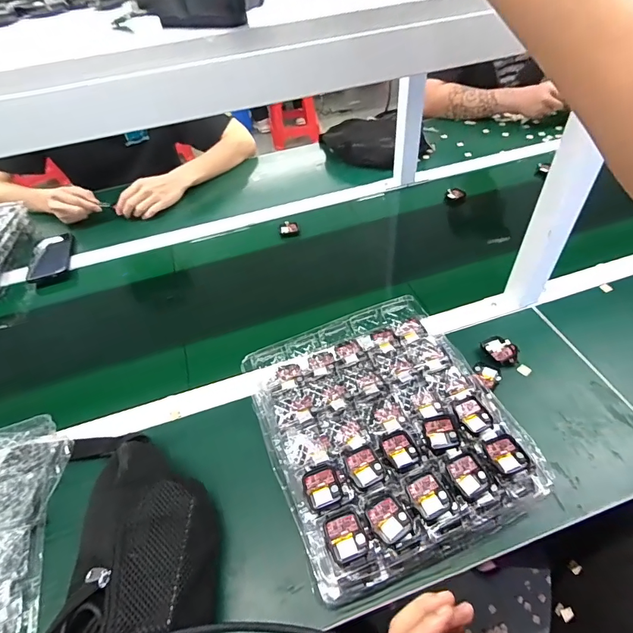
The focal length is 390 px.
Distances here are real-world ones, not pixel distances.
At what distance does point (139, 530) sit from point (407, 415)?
0.31 meters

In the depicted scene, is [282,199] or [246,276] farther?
[246,276]

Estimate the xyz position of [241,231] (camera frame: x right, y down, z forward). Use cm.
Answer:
(-16.3, -18.4, 86.5)

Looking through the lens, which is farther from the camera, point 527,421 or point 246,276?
point 246,276

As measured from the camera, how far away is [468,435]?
44.5cm

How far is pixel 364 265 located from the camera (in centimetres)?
111.0

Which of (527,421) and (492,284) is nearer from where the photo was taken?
(527,421)

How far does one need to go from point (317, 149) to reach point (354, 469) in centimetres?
98.2

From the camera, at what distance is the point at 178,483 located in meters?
0.43

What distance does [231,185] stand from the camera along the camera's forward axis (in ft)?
3.41

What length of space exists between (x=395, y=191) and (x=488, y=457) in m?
0.69

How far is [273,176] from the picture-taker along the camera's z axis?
3.472 ft

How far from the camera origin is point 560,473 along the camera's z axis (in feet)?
1.53

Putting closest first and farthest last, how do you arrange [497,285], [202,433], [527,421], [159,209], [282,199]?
[527,421], [202,433], [497,285], [159,209], [282,199]

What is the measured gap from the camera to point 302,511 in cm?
39.8

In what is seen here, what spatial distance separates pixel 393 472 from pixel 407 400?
0.10 meters

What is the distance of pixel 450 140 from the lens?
111.4 centimetres

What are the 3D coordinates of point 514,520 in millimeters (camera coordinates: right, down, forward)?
(223, 230, 426)

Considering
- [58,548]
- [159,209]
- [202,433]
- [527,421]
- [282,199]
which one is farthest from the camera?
[282,199]

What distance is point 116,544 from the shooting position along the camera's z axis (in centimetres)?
35.8

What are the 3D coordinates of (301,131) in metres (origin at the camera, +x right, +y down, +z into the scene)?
(-0.095, -1.241, 2.690)

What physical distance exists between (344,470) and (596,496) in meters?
0.30

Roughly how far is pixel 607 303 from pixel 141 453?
0.76 m
